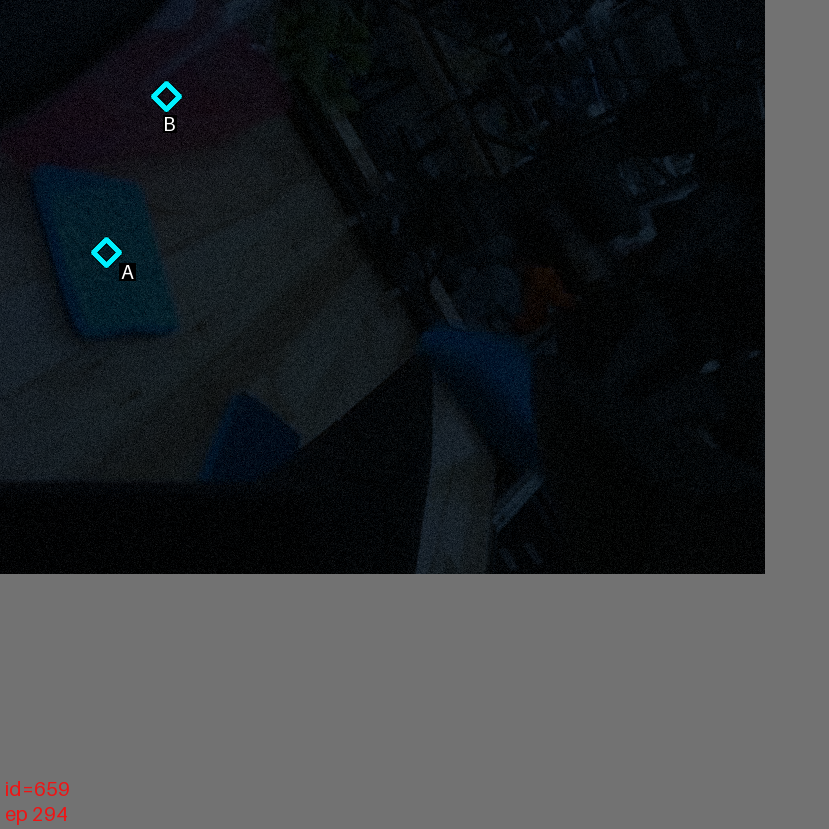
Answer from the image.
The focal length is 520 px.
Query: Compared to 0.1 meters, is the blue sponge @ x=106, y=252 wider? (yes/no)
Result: no
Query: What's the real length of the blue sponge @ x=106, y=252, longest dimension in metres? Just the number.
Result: 0.105
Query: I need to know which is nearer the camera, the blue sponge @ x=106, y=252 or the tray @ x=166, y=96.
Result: blue sponge
